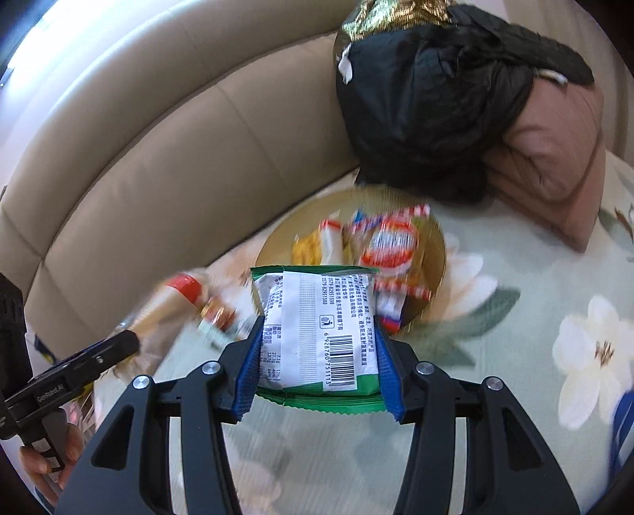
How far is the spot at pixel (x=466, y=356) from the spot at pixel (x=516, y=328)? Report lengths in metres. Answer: It comes to 0.079 metres.
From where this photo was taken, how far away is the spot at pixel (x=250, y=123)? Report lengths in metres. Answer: It's about 0.414 metres away.
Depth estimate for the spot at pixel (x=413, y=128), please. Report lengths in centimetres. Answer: Its depth is about 26.9 centimetres.
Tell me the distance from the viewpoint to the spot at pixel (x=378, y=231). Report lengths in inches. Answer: It's roughly 11.2 inches from the lens.
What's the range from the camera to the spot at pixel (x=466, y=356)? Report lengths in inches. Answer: Depth: 9.4 inches.
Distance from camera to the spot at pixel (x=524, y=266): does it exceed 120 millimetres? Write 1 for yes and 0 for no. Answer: 1
